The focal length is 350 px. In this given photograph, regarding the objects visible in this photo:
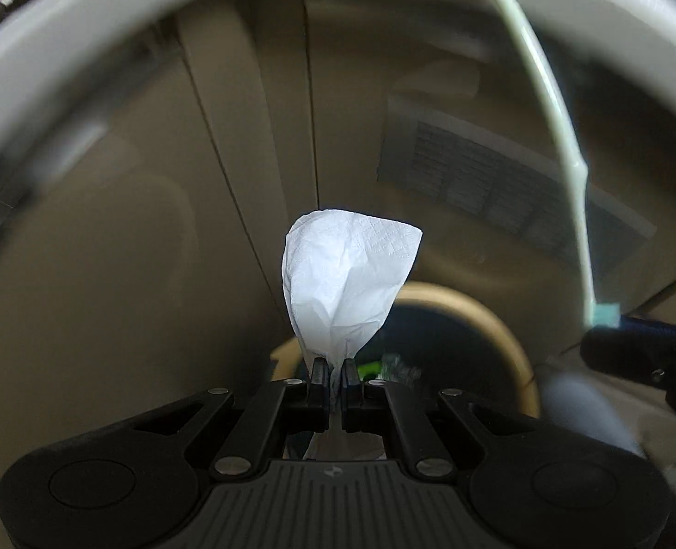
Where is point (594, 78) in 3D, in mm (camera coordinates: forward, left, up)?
(132, -145, 113)

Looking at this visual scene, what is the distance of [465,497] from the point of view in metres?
0.05

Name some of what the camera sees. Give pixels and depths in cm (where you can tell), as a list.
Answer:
- vent grille [492, 178]: 24.4 cm
- crumpled white tissue [346, 280]

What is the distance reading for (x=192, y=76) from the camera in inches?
7.36

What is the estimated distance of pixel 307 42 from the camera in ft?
0.68

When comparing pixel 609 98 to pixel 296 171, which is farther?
pixel 296 171

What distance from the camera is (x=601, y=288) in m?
0.27

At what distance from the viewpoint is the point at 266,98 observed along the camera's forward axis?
0.27m

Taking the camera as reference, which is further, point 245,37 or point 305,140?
point 305,140

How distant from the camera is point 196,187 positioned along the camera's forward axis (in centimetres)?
24.7

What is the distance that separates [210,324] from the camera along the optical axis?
35.3 centimetres

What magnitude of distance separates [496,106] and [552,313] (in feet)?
0.88

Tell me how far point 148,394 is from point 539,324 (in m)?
0.45

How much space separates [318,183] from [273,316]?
0.26 metres

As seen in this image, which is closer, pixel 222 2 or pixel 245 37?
pixel 222 2

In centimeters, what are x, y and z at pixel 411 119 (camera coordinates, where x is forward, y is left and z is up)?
(23.5, -5.4, 11.5)

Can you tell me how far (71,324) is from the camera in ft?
0.55

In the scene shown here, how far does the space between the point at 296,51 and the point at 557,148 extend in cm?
19.9
